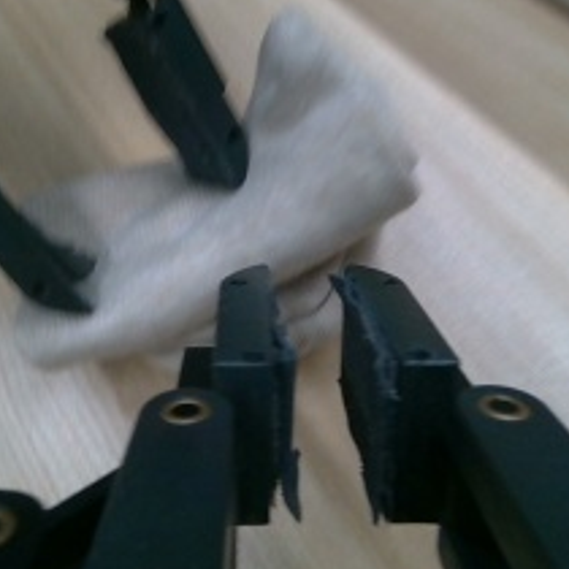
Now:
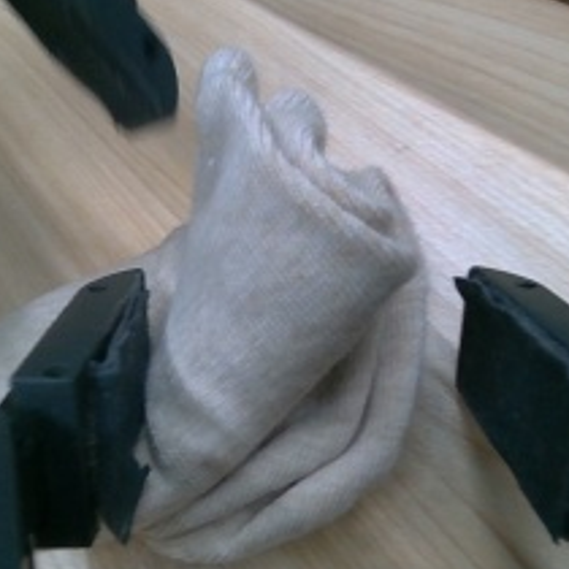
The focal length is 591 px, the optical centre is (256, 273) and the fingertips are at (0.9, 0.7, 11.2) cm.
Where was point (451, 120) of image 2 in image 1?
[420, 75]
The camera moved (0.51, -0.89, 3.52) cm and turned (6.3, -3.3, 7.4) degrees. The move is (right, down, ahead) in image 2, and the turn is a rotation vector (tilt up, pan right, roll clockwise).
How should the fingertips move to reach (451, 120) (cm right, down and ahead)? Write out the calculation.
Match in image 1: (420, 75)
Lens distortion: small
With the camera's turn undone = (420, 75) rotated by (-6.3, 3.3, -7.4) degrees = (429, 121)
Disparity in x = 429 - 451 = -22 px
Pixels from centre = 429 - 256 = 173 px
Depth = (focal length * move right - pixels from centre * move ahead) / disparity = (591 * 0.51 - 173 * 3.52) / (-22) = (301.41 - 608.96) / (-22) = -307.55 / (-22) = 14.0 cm
Right of the camera = (x - centre x) * depth / focal length = (451 - 256) * 14.0 / 591 = 4.6 cm
Down from the camera = (y - centre y) * depth / focal length = (120 - 273) * 14.0 / 591 = -3.6 cm
From the fingertips = (right, down, depth) - fingertips = (4.6, -3.6, 14.0) - (0.9, 0.7, 11.2) = (3.7, -4.3, 2.8) cm
Would the fingertips close on that exact spot? no
